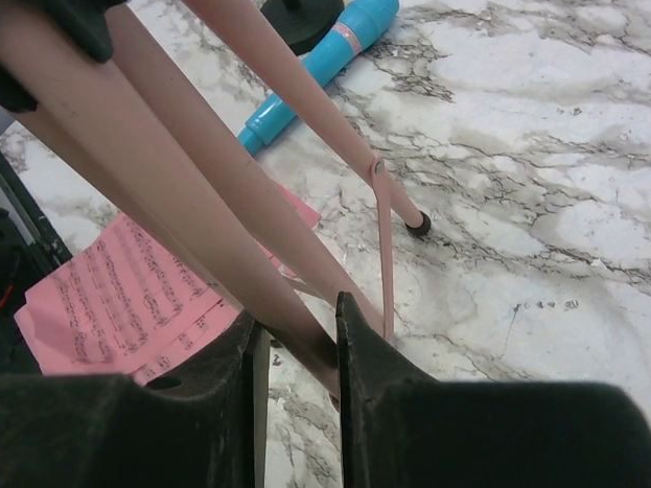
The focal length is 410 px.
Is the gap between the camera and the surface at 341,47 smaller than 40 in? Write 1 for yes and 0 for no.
1
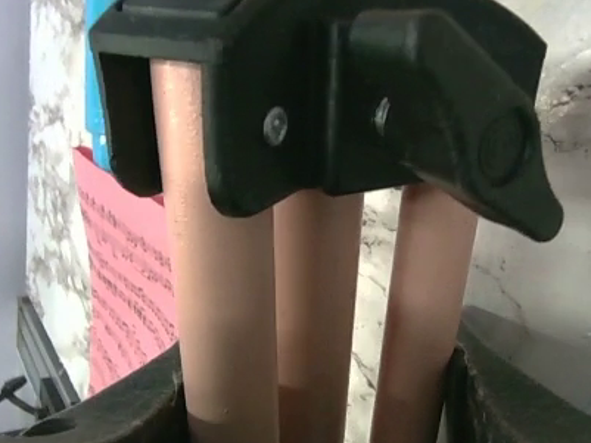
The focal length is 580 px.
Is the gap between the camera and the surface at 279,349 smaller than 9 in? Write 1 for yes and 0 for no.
1
